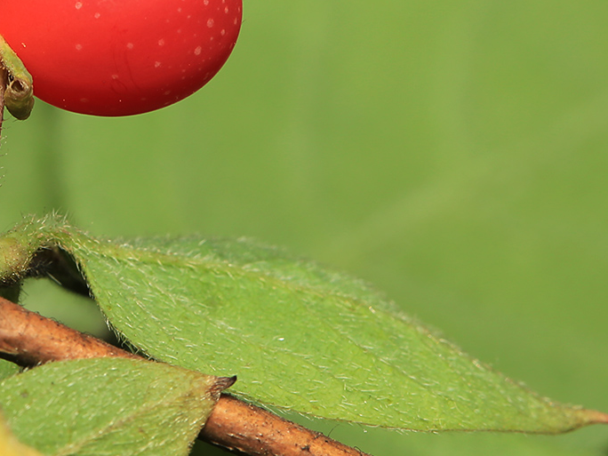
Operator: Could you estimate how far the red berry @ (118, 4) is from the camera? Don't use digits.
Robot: four centimetres
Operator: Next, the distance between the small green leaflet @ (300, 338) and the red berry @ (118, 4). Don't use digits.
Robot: one centimetre
